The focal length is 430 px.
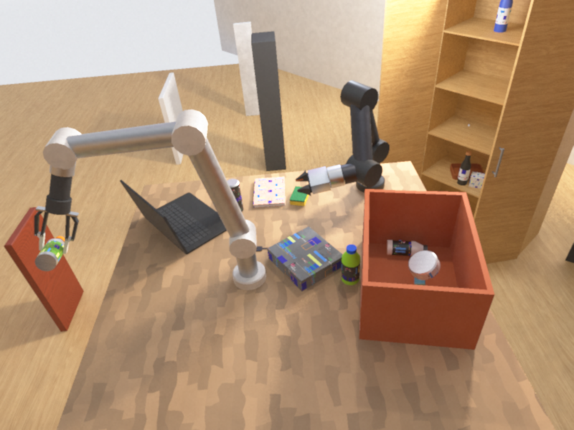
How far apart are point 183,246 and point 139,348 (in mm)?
374

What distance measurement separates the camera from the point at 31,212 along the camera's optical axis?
219.4 centimetres

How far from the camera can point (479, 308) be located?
101.5 centimetres

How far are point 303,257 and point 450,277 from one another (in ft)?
1.493

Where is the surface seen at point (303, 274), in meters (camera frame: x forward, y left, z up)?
(1.303, -0.052, -0.181)

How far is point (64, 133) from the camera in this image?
1115 millimetres

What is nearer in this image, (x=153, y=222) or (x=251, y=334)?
(x=251, y=334)

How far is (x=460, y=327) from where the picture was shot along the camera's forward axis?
106.8 cm

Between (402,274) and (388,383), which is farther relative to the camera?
(402,274)

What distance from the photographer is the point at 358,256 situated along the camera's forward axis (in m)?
1.268

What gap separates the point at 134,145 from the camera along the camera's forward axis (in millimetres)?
1049

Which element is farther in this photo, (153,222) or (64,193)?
(153,222)

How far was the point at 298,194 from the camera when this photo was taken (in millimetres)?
1662

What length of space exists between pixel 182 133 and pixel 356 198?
2.810 ft

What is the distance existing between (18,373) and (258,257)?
1.683 meters

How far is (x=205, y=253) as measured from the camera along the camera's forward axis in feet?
4.843

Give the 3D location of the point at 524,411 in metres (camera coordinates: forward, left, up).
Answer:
(0.984, -0.550, -0.456)

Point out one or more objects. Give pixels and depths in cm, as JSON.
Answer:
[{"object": "laptop", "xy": [183, 218], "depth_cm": 161.4}, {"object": "bottle", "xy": [350, 266], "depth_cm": 126.6}, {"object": "book", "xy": [269, 192], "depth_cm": 170.6}, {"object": "can", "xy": [424, 265], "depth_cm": 120.7}]
